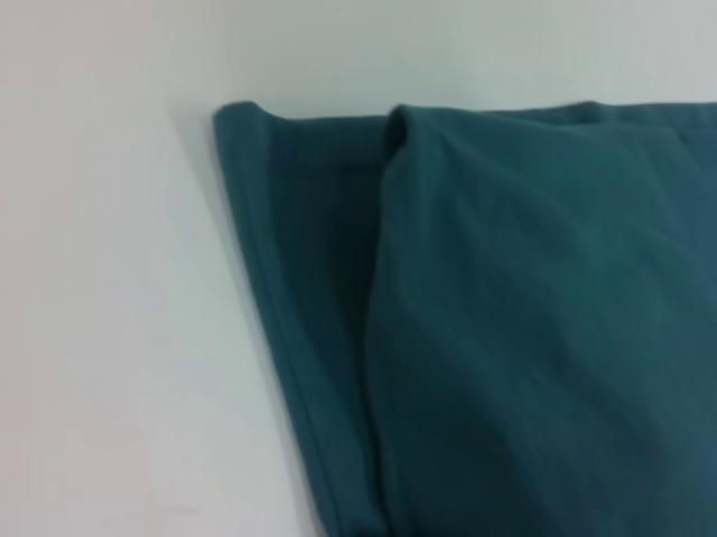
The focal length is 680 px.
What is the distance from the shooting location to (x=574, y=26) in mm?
359

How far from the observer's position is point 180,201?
22.8cm

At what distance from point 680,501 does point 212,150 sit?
0.620 feet

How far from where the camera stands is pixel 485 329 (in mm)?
214

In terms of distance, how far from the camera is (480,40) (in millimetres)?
324

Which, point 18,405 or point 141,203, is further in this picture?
point 141,203

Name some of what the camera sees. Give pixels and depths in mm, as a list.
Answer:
- shirt (527, 337): 216 mm

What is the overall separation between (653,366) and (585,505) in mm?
61

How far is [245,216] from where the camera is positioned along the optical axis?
0.230 meters

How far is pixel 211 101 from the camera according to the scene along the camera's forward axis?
0.250 meters

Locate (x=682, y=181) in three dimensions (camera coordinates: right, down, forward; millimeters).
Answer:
(160, -45, 333)

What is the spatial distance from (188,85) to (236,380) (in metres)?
0.112

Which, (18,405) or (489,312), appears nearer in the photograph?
(18,405)

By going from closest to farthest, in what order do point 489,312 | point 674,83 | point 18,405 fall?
1. point 18,405
2. point 489,312
3. point 674,83

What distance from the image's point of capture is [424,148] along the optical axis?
0.233 metres

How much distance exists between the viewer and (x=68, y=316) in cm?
19.8

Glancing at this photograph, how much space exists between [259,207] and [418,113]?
0.211ft

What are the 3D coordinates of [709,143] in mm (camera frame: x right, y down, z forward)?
(187, -68, 359)
